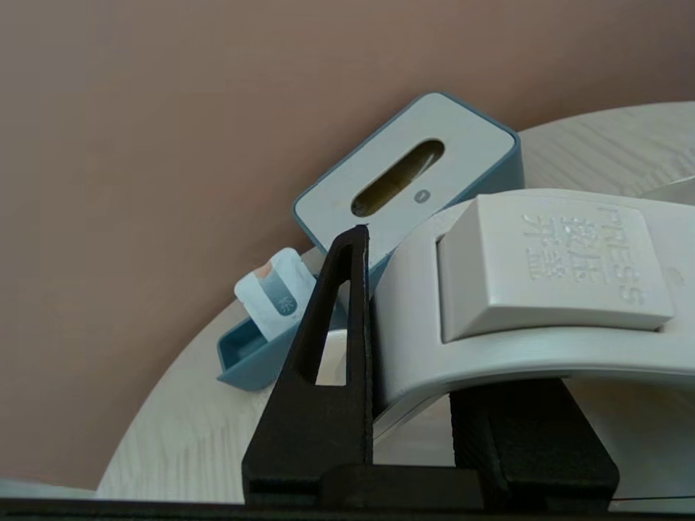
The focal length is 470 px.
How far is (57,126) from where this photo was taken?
354 mm

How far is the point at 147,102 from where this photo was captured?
0.365 meters

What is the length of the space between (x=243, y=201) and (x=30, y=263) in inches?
7.57

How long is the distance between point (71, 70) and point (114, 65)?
2.8 cm

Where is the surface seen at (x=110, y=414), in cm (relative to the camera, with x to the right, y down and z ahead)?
(-30.7, 20.0, 62.0)

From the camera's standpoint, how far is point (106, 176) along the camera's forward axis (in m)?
0.394

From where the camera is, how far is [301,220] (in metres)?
0.432

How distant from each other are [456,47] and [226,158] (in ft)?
0.769

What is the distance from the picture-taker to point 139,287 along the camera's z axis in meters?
0.491

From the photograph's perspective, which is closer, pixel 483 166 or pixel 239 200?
pixel 483 166

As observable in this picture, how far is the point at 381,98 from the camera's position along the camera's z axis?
0.443 m

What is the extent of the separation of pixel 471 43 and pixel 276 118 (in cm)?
19.5

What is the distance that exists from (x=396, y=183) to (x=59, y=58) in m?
0.261

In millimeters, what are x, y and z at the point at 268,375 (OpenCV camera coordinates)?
(-73, 108, 445)

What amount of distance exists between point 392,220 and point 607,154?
0.237 m

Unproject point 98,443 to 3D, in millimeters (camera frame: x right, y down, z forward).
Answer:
(-342, 252, 657)

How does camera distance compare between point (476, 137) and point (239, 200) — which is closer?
point (476, 137)

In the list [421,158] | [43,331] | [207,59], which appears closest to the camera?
[207,59]

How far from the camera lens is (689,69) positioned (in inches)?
22.98

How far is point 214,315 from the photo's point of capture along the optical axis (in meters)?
0.562

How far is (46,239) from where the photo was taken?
1.360 feet

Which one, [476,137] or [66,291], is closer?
[476,137]

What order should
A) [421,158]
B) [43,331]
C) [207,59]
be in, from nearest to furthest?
[207,59], [421,158], [43,331]
